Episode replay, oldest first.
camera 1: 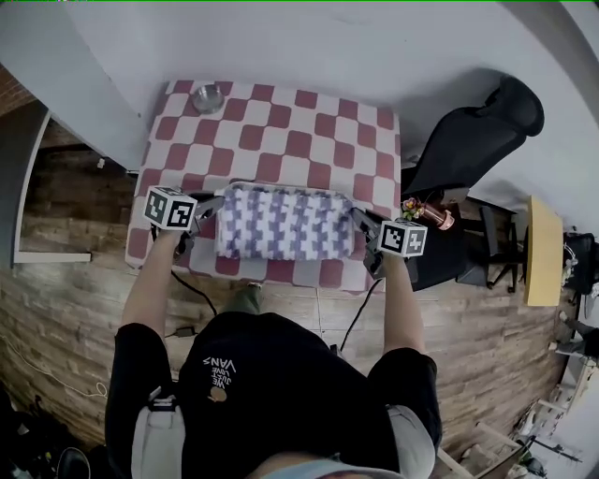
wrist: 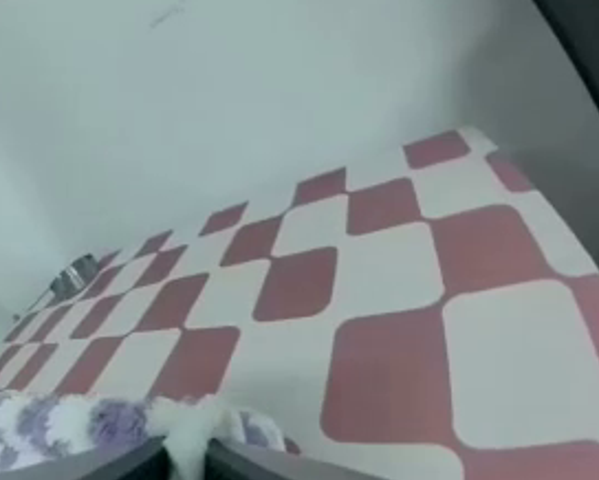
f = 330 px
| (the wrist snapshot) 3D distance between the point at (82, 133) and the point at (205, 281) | 396 mm. |
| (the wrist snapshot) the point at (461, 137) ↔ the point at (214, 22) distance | 327 mm. |
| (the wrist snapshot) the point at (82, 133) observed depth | 491 mm. |
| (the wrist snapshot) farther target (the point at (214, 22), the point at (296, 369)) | The point at (214, 22). |
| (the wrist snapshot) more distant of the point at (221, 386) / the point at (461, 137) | The point at (461, 137). |
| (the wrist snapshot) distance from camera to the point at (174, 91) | 450 mm. |
